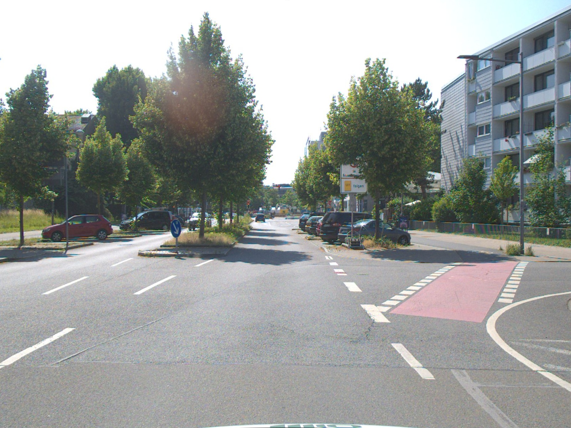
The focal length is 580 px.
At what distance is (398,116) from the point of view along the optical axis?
2506cm

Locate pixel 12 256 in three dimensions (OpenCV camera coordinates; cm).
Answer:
(-982, 147, 2075)

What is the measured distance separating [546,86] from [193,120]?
101ft

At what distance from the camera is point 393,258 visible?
2099 centimetres

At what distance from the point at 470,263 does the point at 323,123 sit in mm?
9858

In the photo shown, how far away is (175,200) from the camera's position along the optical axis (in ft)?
194

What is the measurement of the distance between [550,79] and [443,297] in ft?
127

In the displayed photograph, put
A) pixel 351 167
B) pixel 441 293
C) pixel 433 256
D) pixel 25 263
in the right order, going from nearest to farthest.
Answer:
pixel 441 293 < pixel 25 263 < pixel 433 256 < pixel 351 167

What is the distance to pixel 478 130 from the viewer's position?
161 ft

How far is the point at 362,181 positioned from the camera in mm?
25902

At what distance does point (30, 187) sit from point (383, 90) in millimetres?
16282

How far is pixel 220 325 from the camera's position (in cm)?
791

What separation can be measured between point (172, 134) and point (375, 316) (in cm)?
1835

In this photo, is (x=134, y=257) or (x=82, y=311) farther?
(x=134, y=257)

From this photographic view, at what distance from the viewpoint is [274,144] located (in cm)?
2725

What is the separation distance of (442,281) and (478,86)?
131 feet

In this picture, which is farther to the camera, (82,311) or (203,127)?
(203,127)

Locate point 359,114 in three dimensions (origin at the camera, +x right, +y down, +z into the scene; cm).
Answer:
(317, -406, 2467)

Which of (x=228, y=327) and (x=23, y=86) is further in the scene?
(x=23, y=86)

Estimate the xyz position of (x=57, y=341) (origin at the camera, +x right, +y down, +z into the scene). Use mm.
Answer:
(-2660, 1416, 6742)

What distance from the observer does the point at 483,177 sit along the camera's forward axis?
3944 centimetres

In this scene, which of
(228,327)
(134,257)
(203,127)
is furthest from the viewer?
(203,127)

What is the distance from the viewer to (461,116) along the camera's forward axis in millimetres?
56439
